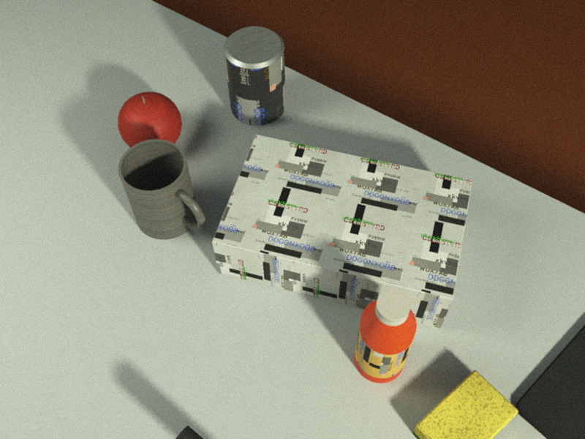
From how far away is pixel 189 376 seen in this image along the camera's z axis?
69.2 centimetres

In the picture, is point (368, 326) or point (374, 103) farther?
point (374, 103)

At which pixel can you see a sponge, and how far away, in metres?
(468, 413), 0.640 metres

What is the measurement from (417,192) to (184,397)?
1.086ft

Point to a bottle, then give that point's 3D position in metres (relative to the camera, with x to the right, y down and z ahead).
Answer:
[385, 336], at (0.084, 0.107, 0.605)

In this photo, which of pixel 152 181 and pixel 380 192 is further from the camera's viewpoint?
pixel 152 181

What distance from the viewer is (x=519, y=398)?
26.62 inches

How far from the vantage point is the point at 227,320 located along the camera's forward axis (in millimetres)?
727

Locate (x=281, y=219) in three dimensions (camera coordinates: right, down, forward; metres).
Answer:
(-0.012, 0.000, 0.715)

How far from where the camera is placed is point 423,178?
0.743m

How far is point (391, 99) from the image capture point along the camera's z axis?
205.3 centimetres

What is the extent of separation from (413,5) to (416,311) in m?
1.820

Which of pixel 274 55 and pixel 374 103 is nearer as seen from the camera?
pixel 274 55

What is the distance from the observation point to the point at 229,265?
73.4 centimetres

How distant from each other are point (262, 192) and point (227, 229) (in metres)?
0.060

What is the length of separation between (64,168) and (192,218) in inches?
7.52

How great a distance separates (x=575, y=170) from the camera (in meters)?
1.895

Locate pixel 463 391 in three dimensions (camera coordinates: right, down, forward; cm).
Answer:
(16.8, 16.9, 65.1)

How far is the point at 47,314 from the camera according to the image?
0.732 meters
